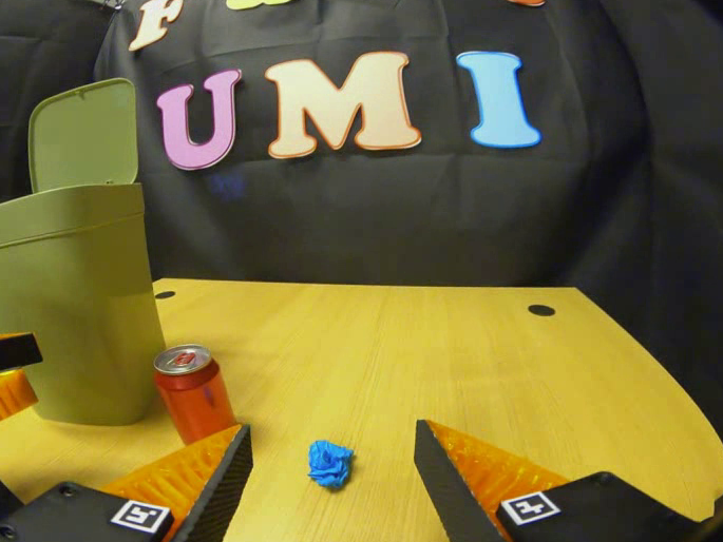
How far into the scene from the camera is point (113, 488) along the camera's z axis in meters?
0.065

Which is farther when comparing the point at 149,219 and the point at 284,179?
the point at 149,219

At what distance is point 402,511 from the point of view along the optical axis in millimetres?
199

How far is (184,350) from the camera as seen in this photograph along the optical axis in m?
0.247

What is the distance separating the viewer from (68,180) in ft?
1.112

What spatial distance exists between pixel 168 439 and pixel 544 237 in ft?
2.657

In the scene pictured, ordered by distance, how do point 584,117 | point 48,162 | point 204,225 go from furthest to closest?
point 204,225 > point 584,117 > point 48,162

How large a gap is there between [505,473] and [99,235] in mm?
355

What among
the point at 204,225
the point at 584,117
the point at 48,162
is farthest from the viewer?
the point at 204,225

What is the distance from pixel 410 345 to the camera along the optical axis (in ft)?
1.605

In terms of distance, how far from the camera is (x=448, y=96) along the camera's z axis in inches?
27.27

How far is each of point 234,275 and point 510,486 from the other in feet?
2.980

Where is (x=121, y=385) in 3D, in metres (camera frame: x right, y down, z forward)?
(-0.250, 0.132, 0.281)

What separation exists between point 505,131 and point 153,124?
0.973 m

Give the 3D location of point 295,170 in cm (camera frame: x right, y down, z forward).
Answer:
(-15.3, -27.9, 79.7)

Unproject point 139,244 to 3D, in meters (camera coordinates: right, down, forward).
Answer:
(-0.249, -0.042, 0.337)

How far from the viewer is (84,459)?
214 millimetres

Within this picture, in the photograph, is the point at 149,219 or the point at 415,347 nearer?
the point at 415,347

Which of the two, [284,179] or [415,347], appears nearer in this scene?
[415,347]

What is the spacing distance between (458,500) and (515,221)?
74.0 cm

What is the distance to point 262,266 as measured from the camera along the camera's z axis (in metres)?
0.873

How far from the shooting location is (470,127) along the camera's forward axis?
2.290ft

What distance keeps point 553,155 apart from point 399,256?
0.462 m
